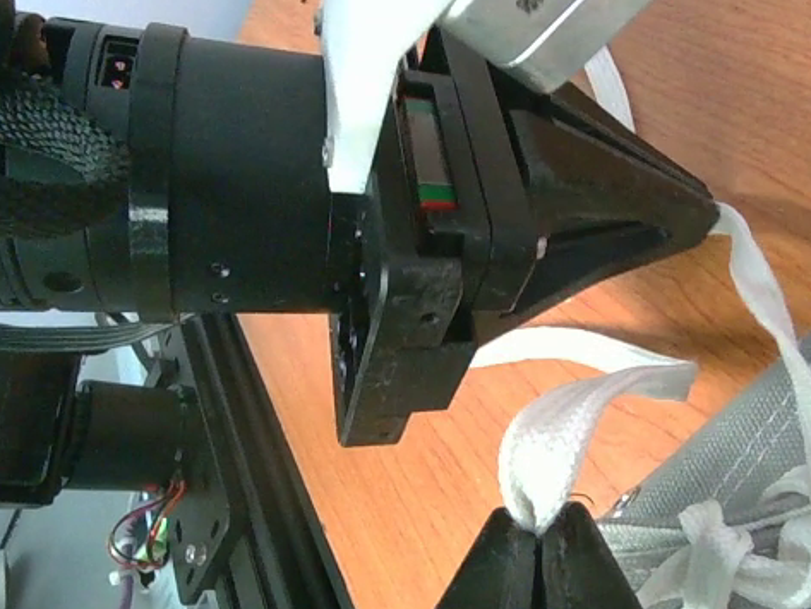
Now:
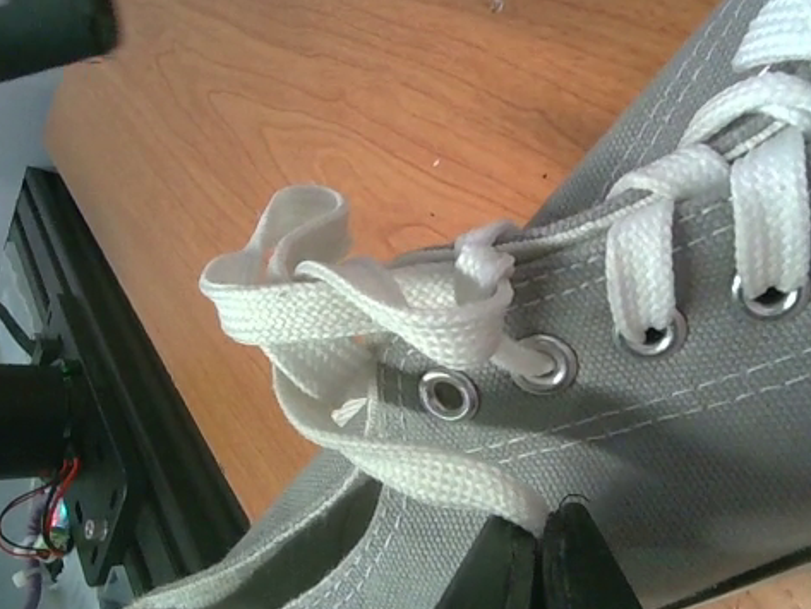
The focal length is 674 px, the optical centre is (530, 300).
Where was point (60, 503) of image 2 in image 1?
[163, 519]
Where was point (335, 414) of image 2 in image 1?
hidden
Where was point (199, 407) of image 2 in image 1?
[307, 463]
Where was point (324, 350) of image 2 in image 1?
hidden
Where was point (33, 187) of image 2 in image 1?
hidden
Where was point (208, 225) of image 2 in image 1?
hidden
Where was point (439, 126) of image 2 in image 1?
hidden
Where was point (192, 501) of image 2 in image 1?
[289, 548]
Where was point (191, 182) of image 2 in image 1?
hidden
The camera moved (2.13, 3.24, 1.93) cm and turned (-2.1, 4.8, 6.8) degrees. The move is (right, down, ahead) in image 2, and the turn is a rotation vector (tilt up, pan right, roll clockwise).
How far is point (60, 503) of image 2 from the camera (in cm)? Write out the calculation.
In image 1: (163, 519)
Lens distortion: small
With the camera's turn undone = (163, 519) rotated by (2.1, -4.8, -6.8) degrees = (120, 549)
Disparity in x = 120 - 60 = 60 px
Pixels from centre = 120 - 530 = -410 px
Depth = (focal length * move right - pixels from centre * move ahead) / disparity = (674 * 2.13 - (-410) * 1.93) / 60 = (1435.62 - (-791.3)) / 60 = 2226.92 / 60 = 37.1 cm
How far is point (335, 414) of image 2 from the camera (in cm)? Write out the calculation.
In image 1: hidden, so can't triangulate
Depth ~ 10.2 cm
